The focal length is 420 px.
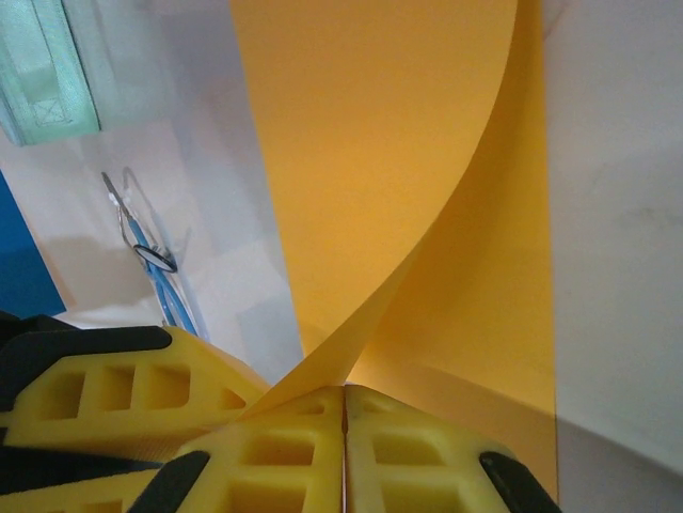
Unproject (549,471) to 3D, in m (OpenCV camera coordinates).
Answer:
(0.047, 0.049, 0.094)

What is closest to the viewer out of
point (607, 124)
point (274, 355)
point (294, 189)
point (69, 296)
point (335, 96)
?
point (607, 124)

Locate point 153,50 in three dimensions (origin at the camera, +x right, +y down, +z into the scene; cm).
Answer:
(-10.2, -11.2, 22.7)

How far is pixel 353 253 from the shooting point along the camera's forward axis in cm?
13.0

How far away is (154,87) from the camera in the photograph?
25.1cm

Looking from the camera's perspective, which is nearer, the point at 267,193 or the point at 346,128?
the point at 346,128

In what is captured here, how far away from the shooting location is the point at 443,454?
0.067 metres

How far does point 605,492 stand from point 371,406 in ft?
0.166

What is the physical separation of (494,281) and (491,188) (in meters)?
0.020

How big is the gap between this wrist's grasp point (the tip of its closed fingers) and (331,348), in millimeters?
13

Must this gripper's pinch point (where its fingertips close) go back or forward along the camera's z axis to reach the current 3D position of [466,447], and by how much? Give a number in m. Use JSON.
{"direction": "back", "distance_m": 0.029}

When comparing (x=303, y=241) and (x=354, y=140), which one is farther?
(x=303, y=241)

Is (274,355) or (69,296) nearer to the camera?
(274,355)

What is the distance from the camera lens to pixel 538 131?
2.71 inches

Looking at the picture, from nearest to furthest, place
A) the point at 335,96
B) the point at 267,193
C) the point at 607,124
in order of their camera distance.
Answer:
the point at 607,124, the point at 335,96, the point at 267,193

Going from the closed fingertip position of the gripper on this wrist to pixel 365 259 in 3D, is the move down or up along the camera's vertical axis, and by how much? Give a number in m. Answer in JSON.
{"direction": "up", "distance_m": 0.033}

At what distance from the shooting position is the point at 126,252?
0.687 meters

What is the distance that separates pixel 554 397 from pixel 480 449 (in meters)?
0.031

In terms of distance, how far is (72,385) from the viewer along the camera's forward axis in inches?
3.93

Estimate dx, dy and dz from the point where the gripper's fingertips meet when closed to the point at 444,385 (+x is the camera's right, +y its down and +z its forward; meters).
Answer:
(0.027, 0.002, 0.021)

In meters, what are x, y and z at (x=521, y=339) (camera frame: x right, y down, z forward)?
(0.038, 0.017, 0.087)

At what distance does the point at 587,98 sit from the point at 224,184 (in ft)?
0.570

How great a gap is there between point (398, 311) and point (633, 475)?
62 mm

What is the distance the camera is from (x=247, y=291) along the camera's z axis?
0.793 ft

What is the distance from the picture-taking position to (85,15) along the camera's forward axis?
1.135 feet

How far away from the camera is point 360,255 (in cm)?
12.7

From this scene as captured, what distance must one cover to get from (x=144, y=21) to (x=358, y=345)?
21.8 cm
